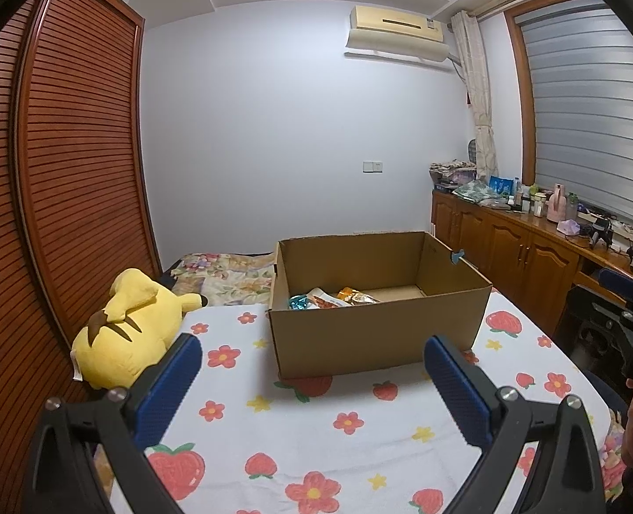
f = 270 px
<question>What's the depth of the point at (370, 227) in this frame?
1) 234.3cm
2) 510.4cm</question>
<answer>1) 234.3cm</answer>
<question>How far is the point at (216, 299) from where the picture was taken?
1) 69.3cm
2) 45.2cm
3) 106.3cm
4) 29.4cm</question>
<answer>3) 106.3cm</answer>
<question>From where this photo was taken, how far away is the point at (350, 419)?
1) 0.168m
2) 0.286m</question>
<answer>2) 0.286m</answer>
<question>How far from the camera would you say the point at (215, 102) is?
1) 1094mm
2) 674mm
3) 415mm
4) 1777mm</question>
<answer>4) 1777mm</answer>
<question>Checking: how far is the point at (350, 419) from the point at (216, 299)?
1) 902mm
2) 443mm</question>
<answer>1) 902mm</answer>
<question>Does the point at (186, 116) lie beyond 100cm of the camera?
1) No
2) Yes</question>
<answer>2) Yes</answer>
